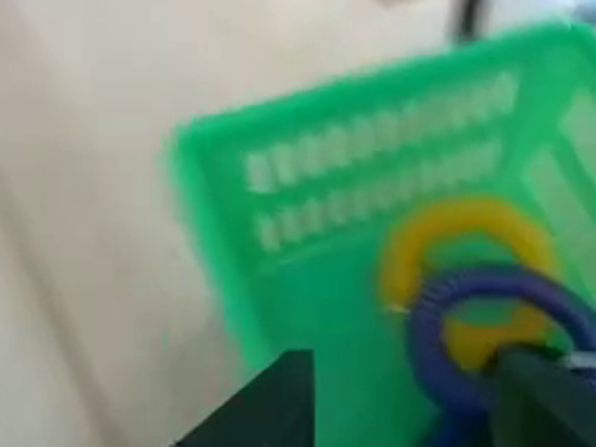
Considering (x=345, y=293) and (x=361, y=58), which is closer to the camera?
(x=345, y=293)

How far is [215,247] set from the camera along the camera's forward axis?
0.518 feet

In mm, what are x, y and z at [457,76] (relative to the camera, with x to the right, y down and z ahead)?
(41, -37, 187)

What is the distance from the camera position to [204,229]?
0.16 m

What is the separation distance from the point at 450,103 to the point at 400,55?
69 millimetres

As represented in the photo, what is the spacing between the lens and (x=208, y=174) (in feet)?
0.58

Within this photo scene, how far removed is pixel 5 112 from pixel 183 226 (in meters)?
0.07

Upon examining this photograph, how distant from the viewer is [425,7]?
0.27 m

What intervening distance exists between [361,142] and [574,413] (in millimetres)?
122

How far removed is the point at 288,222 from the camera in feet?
0.67

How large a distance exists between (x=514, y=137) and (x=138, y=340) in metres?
0.12

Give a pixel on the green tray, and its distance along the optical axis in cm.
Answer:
(304, 156), 18.9 cm

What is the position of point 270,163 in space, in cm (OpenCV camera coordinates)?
(-0.6, -1.5, 18.5)

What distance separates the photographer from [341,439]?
192mm

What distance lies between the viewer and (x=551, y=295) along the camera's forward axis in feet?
0.62

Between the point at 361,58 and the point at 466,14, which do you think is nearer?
the point at 466,14

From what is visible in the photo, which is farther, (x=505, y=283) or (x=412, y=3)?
(x=412, y=3)

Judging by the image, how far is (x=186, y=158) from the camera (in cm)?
16.8
